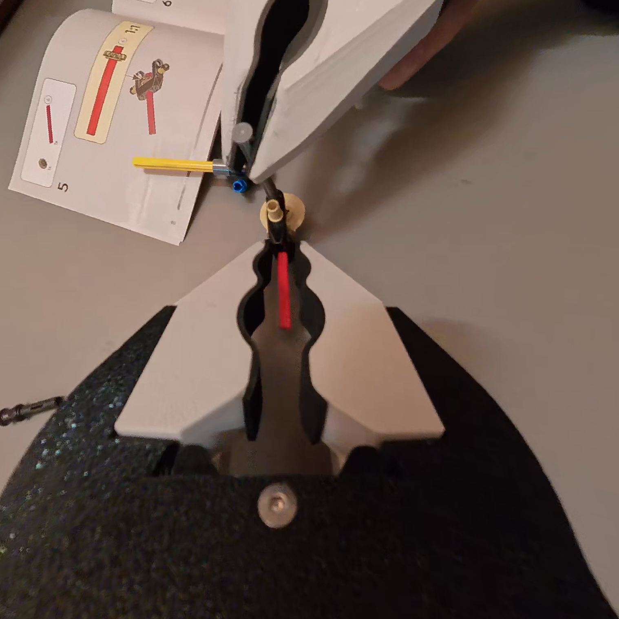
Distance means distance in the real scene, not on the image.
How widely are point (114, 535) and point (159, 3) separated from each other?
0.860ft

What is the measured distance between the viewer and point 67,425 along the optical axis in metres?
0.06

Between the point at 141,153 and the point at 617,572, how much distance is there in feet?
0.85

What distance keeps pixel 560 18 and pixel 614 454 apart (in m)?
0.22

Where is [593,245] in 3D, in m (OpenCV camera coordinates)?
(0.128, -0.031, 0.161)

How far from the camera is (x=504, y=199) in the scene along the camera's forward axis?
0.16 m

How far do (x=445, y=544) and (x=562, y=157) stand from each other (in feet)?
0.63

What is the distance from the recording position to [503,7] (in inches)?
7.31

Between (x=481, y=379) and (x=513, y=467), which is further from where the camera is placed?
(x=481, y=379)

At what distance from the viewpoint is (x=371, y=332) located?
0.09 metres

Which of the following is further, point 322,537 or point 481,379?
point 481,379

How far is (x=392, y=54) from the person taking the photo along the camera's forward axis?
3.21 inches

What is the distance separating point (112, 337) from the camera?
0.15 m

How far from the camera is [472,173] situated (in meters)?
0.17

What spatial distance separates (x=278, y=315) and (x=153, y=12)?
0.659 ft

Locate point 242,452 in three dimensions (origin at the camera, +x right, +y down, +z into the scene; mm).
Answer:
(-29, 58, 141)

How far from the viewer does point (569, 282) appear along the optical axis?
15.8 centimetres

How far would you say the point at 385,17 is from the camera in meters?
0.07

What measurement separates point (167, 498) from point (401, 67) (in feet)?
0.48

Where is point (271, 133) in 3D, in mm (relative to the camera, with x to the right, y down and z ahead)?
(-11, -49, 85)
